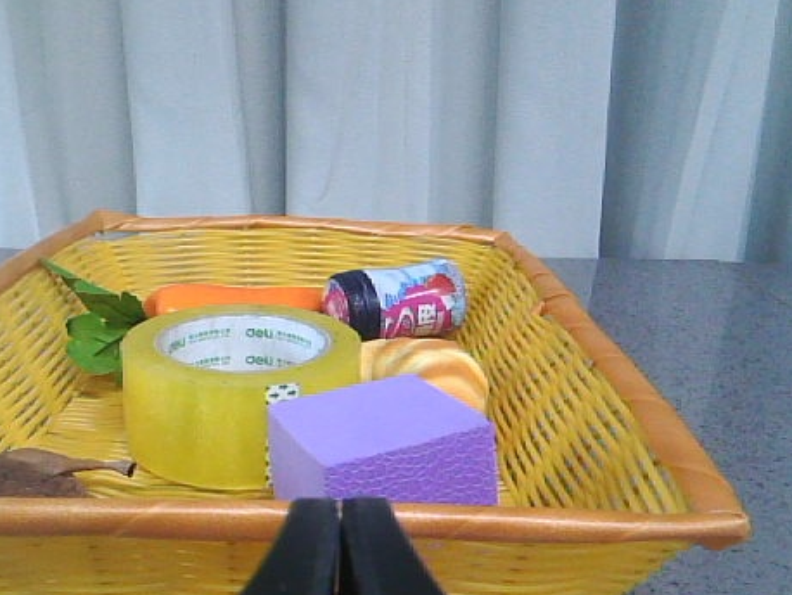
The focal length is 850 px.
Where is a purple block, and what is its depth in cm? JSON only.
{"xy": [389, 443], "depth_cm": 25.8}
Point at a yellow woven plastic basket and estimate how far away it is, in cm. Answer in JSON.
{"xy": [604, 422], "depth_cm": 31.3}
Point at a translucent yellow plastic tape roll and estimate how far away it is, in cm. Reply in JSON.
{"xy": [222, 398], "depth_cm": 33.9}
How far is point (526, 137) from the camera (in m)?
0.705
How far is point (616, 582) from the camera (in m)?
0.239
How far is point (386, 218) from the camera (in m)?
0.733
